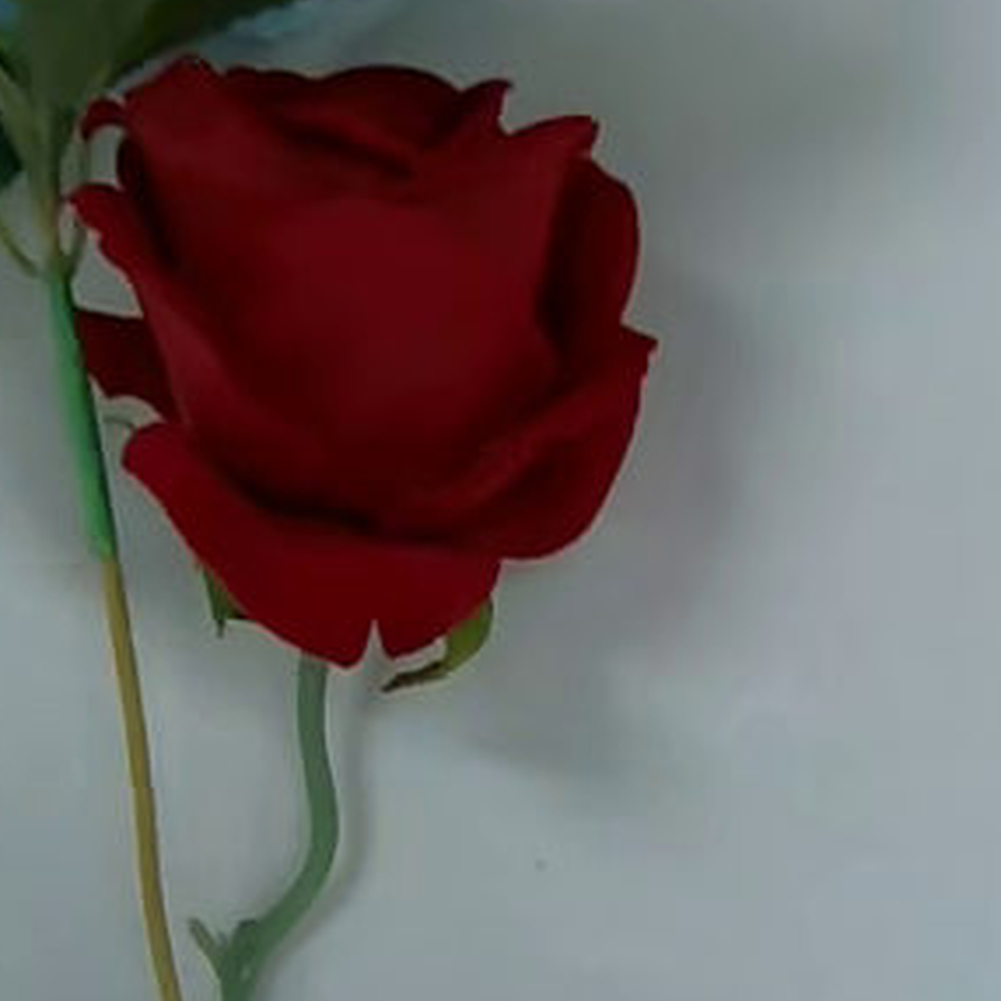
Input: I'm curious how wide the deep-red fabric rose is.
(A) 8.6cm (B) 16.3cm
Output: A
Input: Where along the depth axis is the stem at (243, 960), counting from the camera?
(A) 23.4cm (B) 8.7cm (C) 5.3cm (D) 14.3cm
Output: A
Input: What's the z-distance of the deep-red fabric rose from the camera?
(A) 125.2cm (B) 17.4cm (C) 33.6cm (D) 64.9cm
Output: B
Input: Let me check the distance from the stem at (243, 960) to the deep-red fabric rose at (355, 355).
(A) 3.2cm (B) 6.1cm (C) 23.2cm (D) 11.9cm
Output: D
